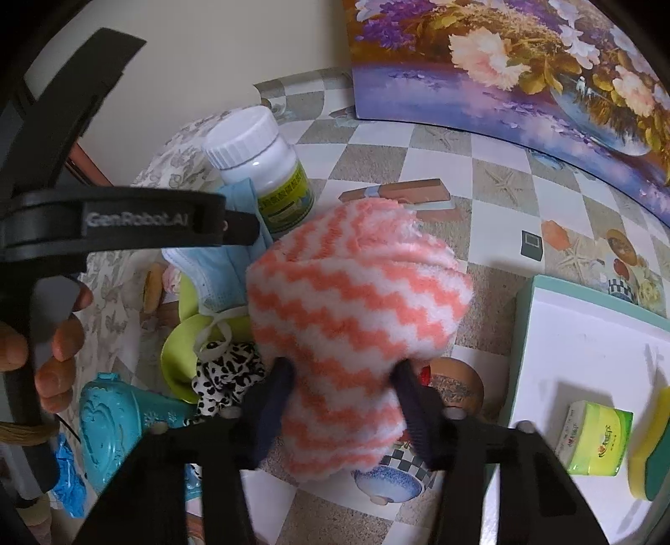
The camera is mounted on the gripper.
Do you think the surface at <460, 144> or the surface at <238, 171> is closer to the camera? surface at <238, 171>
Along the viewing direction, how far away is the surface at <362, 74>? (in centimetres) 21.1
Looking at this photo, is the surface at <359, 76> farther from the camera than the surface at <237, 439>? Yes.
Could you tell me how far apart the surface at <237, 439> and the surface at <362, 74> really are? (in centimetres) 33.4
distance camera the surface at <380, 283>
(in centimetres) 11.0
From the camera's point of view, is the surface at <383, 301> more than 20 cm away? No.
